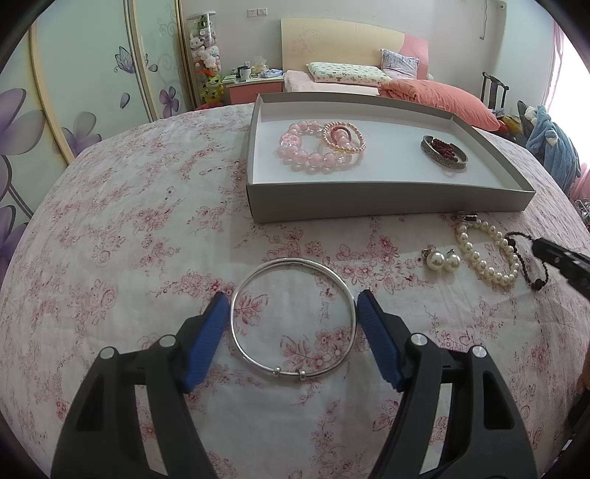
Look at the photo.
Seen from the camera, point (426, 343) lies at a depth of 69 mm.
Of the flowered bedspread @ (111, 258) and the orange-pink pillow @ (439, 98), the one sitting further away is the orange-pink pillow.
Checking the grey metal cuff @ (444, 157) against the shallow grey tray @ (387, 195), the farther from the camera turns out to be the grey metal cuff.
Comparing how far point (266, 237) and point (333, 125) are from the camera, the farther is point (333, 125).
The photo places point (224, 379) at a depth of 95 mm.
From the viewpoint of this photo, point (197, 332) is 79 mm away.
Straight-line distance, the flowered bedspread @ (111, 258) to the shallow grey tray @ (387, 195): 215 mm.
